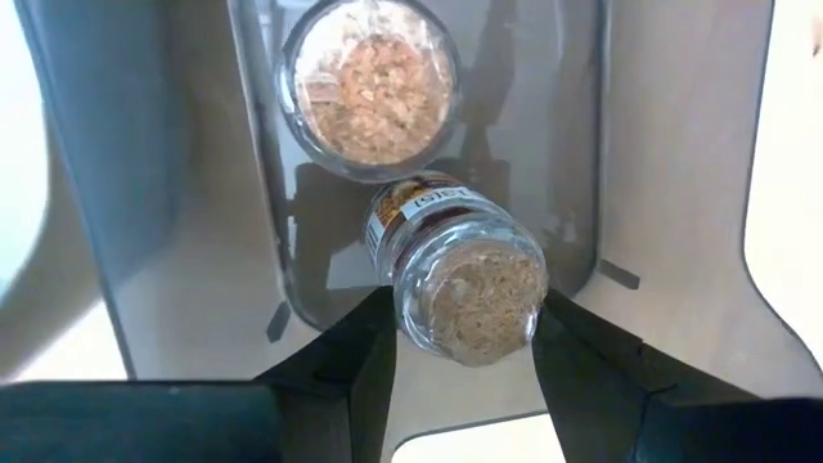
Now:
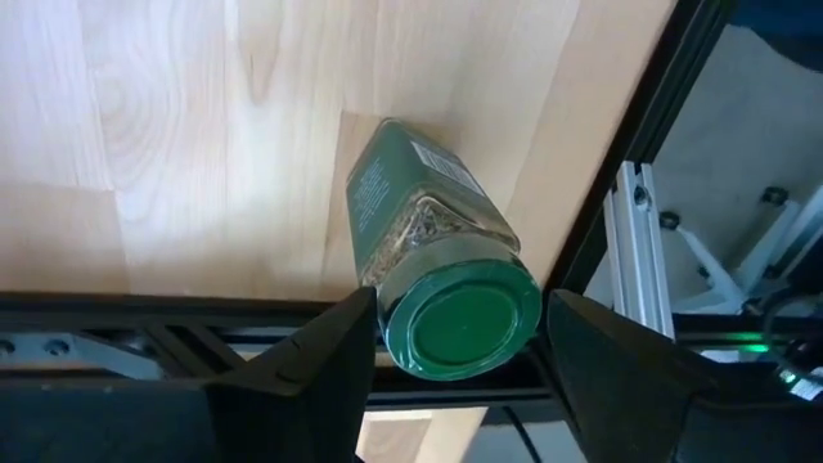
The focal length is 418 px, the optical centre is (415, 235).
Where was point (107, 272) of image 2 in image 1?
out of view
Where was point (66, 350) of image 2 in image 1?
out of view
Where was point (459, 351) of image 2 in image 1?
moved
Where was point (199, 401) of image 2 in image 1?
on the gripper
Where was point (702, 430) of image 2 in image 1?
on the gripper
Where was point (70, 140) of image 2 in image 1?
out of view
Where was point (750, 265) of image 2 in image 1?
out of view
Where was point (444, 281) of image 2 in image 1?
moved
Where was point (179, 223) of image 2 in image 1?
out of view
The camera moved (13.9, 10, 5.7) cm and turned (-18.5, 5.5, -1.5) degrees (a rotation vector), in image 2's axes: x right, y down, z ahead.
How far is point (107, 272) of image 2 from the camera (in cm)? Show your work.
In image 1: out of view, so can't triangulate
Depth ≈ 19.9 cm
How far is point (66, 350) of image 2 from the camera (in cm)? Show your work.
In image 1: out of view, so can't triangulate
Depth ≈ 18.6 cm
